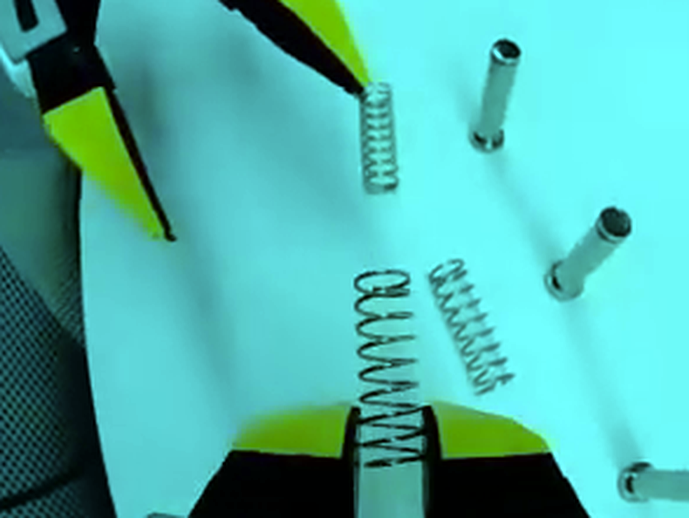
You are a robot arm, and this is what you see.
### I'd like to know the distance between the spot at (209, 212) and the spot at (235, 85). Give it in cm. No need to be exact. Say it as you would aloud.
seven centimetres

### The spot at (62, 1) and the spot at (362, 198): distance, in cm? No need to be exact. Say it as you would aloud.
fourteen centimetres

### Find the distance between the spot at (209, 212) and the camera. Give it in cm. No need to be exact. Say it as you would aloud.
twenty-two centimetres

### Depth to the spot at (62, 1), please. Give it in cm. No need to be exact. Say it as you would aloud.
twelve centimetres

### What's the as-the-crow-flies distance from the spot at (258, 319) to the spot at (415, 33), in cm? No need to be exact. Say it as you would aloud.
seventeen centimetres

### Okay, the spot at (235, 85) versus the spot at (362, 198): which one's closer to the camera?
the spot at (362, 198)

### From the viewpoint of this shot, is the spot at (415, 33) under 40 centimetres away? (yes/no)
yes

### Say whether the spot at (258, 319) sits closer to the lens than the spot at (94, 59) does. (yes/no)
no

